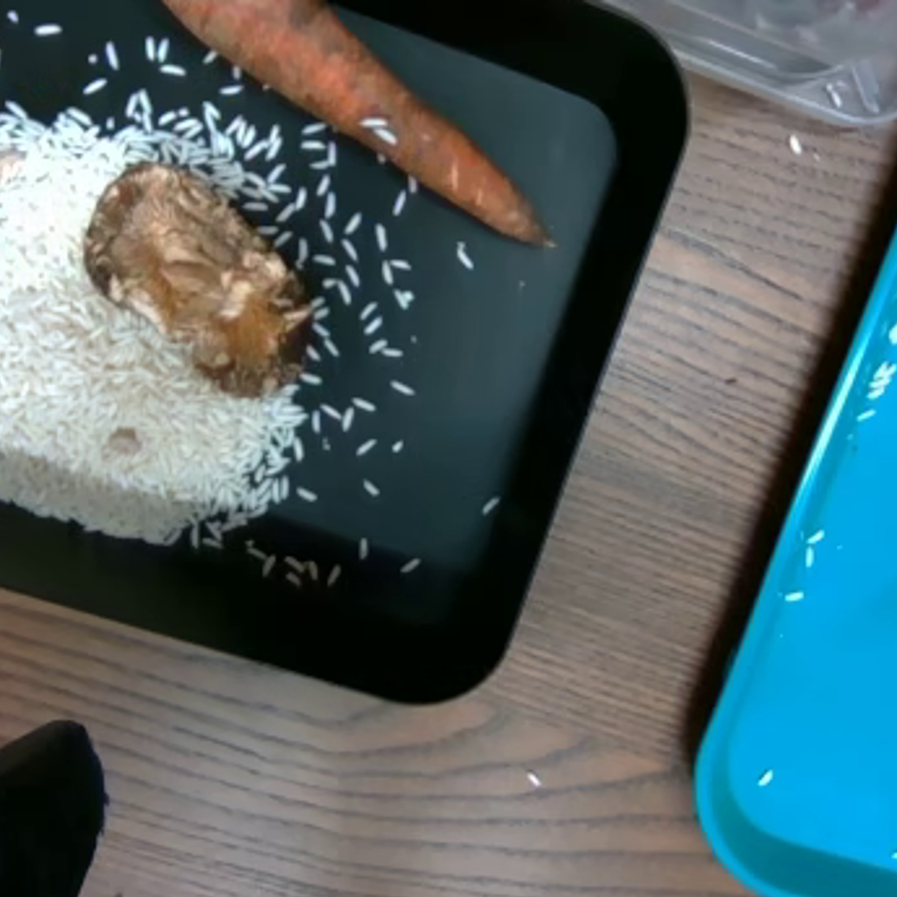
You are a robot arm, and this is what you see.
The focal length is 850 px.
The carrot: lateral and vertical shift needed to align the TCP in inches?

2.2 in to the left; 3.0 in up

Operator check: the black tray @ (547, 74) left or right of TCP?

right

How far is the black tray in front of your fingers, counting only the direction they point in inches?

approx. 7.6 in

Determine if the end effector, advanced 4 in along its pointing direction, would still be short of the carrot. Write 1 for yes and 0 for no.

1

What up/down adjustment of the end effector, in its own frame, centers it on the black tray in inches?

2.7 in up

